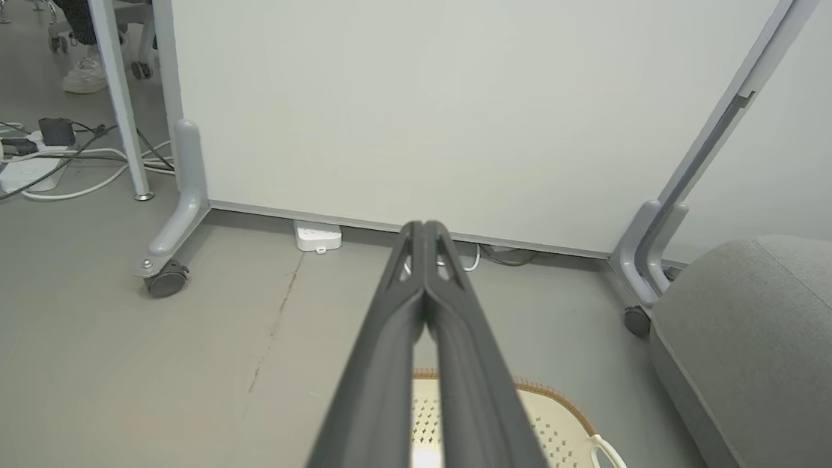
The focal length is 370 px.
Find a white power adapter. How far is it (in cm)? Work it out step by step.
Position in the image: (316, 235)
Opposite edges: (296, 235), (340, 241)
Span in the image = sqrt((340 - 296)^2 + (241 - 235)^2) = 44 px
Actual span ≈ 9.3 cm
Distance from the camera = focal length * actual span / span in the image = 370 * 9.3 / 44 = 78.2 cm
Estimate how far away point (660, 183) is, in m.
0.78
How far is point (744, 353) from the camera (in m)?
0.48
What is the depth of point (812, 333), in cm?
41.6
